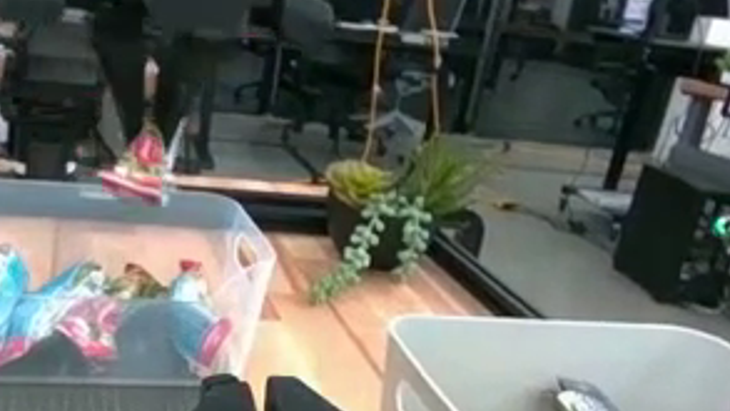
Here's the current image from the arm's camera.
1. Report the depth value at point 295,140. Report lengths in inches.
Point 295,140 sits about 169.0 inches away.
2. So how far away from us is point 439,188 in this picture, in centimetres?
Estimated at 73.0 centimetres.
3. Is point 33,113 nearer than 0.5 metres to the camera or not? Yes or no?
No
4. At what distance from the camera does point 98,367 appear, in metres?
It's 0.439 metres away.
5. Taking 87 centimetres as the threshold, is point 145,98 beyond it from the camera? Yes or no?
No
